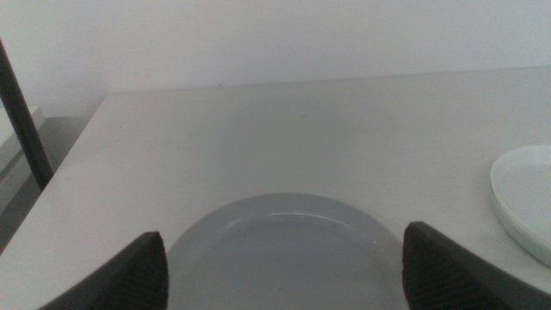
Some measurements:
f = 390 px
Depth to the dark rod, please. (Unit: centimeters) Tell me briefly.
The dark rod is at a depth of 38.5 centimeters.
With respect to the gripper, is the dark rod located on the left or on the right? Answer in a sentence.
From the hand's current position, the dark rod is to the left.
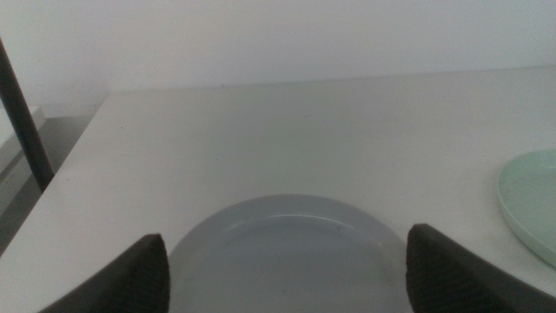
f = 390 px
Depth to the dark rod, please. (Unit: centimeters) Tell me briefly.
The dark rod is at a depth of 38.4 centimeters.
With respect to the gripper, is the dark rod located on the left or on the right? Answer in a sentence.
From the hand's current position, the dark rod is to the left.
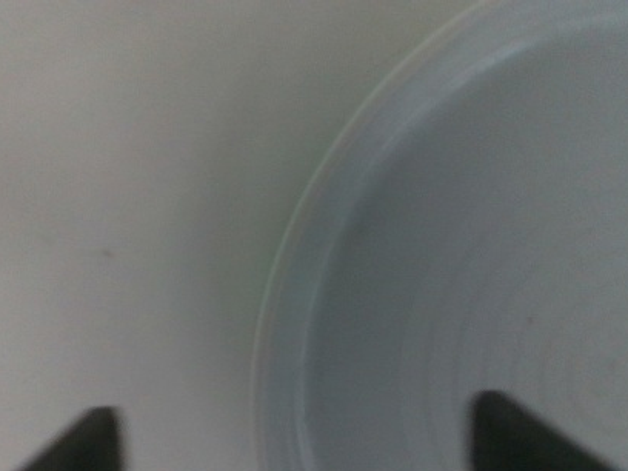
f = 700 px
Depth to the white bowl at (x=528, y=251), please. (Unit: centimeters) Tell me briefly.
The white bowl is at a depth of 17.7 centimeters.
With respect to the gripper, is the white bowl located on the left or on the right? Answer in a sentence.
From the hand's current position, the white bowl is to the right.
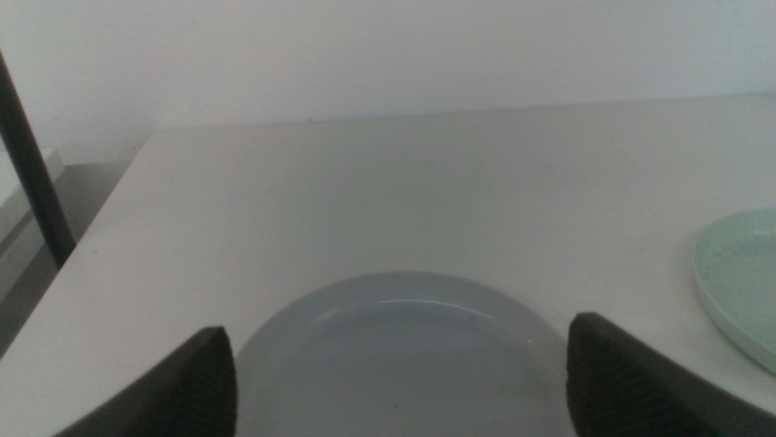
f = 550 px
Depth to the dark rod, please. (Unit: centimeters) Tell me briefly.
The dark rod is at a depth of 39.2 centimeters.
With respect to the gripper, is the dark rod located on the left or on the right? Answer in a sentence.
From the hand's current position, the dark rod is to the left.
